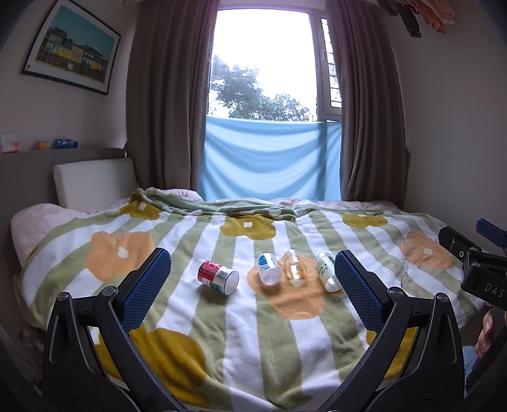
Q: Pushing the red-labelled cup seen at (217, 276) in a straight line until it touches the green-labelled cup seen at (326, 272): which way does the red-labelled cup seen at (217, 276) travel in the camera's view, left or right?
A: Right.
Q: If you nudge a selection box from the green-labelled cup seen at (326, 272) to the red-labelled cup seen at (217, 276) on this image using arrow keys, do you press left or right?
A: Left.
